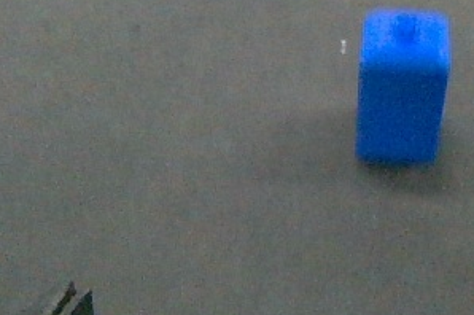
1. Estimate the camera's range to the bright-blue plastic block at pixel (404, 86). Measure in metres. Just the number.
0.321
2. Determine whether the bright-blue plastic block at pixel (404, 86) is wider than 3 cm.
Yes.
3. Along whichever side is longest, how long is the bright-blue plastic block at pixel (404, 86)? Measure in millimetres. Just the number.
84
